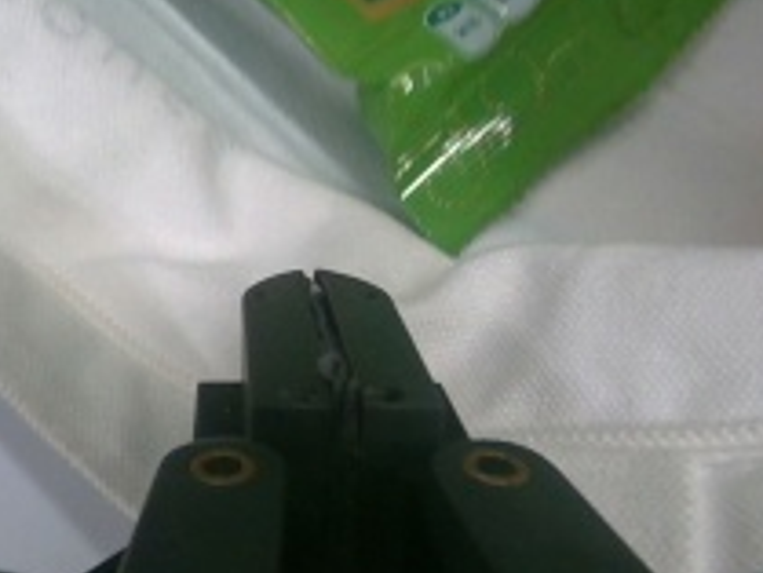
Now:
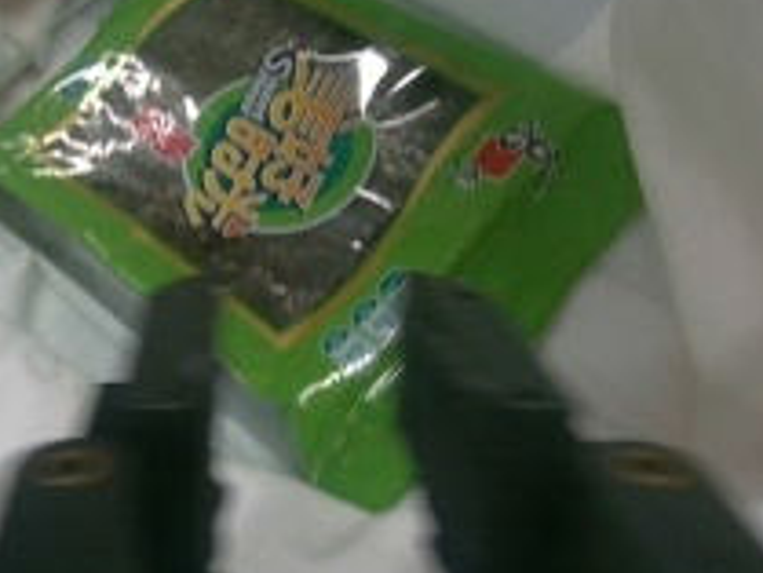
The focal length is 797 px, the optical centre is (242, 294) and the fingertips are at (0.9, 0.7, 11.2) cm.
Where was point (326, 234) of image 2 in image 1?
out of view
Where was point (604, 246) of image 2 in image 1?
out of view
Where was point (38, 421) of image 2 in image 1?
[58, 91]
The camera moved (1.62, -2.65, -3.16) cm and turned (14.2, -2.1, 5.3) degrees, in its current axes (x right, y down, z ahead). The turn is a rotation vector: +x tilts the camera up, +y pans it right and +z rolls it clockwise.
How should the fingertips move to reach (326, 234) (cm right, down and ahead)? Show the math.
In image 1: out of view, so can't triangulate
Depth by eye ≈ 19.0 cm
Right of the camera = (x - centre x) * depth / focal length = (326 - 242) * 19.0 / 797 = 2.0 cm
Down from the camera = (y - centre y) * depth / focal length = (234 - 294) * 19.0 / 797 = -1.4 cm
From the fingertips = (right, down, depth) - fingertips = (2.0, -1.4, 19.0) - (0.9, 0.7, 11.2) = (1.1, -2.1, 7.8) cm
Would closing now pinch that exact spot? no
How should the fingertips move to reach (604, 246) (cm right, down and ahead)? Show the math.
In image 1: out of view, so can't triangulate
Depth by eye ≈ 19.0 cm
Right of the camera = (x - centre x) * depth / focal length = (604 - 242) * 19.0 / 797 = 8.6 cm
Down from the camera = (y - centre y) * depth / focal length = (246 - 294) * 19.0 / 797 = -1.1 cm
From the fingertips = (right, down, depth) - fingertips = (8.6, -1.1, 19.0) - (0.9, 0.7, 11.2) = (7.7, -1.8, 7.8) cm
Would closing now pinch that exact spot? no
